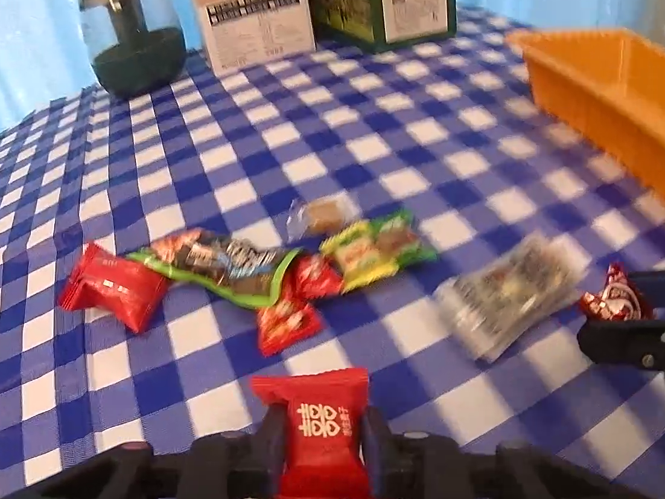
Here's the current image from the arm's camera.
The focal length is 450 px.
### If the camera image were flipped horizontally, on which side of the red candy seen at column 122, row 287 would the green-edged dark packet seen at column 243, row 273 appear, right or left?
left

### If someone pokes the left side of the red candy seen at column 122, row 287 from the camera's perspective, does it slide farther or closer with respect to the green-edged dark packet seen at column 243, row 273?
closer

